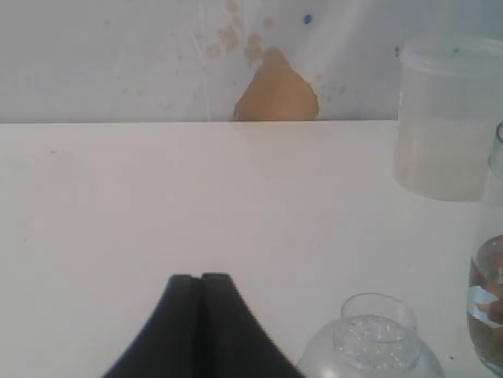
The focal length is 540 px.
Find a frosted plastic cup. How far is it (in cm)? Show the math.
Pixel: (447, 113)
Edge pixels: (440, 200), (462, 36)
Size in the image = √((462 − 440)² + (200 − 36)²) = 165 px
Actual size ≈ 15.6 cm
Depth = focal length × actual size / size in the image = 540 × 15.6 / 165 = 51.1 cm
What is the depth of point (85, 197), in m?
0.55
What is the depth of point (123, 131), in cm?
70.2
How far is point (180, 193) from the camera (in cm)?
55.0
